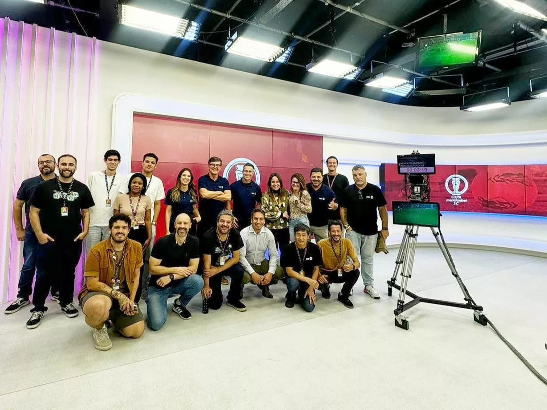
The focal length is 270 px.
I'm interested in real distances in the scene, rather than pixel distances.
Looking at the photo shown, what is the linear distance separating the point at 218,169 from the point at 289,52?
9.29 feet

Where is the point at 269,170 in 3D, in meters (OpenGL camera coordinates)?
(-0.07, 0.68, -5.33)

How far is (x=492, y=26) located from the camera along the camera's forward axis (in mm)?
4547

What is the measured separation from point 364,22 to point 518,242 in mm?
6332

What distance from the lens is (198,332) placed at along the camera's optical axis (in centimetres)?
267

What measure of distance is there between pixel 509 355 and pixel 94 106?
18.2ft

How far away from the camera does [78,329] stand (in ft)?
8.95

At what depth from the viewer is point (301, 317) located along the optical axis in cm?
304

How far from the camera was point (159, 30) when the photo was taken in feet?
11.8

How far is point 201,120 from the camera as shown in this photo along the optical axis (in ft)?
15.3

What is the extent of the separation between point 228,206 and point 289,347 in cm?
213

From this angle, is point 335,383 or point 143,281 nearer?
point 335,383

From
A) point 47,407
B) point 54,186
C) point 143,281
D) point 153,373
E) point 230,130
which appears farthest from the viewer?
point 230,130

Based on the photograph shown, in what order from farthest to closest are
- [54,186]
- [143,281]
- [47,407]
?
[143,281] → [54,186] → [47,407]

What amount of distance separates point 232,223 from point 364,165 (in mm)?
4616

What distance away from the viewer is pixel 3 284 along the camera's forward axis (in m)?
3.39

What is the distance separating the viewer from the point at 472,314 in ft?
10.4

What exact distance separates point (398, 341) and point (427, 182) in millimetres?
1751

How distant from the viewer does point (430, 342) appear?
2.54 meters

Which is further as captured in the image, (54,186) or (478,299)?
(478,299)

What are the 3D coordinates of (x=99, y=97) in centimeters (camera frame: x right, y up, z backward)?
(-252, 156, -399)

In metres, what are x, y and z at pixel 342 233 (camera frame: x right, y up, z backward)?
(0.85, -0.36, -3.41)

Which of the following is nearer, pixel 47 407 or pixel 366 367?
pixel 47 407
